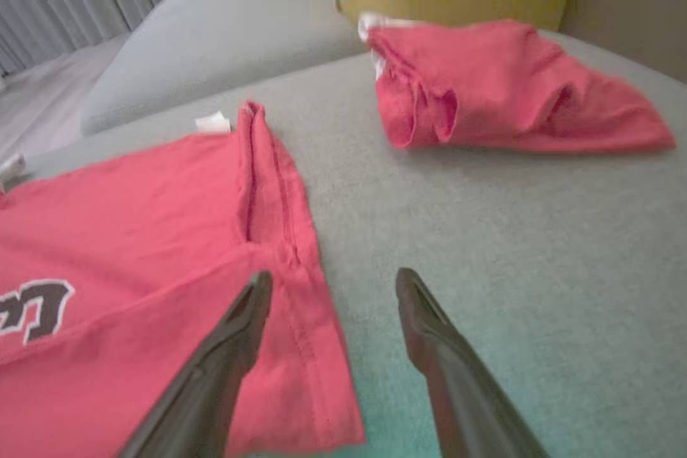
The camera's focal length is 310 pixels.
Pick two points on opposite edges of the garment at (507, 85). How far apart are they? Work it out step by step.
Real span ≈ 16.4 cm
Edges: (376, 81), (634, 89)
Apparent span = sqrt((634 - 376)^2 + (89 - 81)^2) = 258 px
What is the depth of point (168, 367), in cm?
13.7
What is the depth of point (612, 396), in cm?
10.9
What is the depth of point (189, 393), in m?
0.065
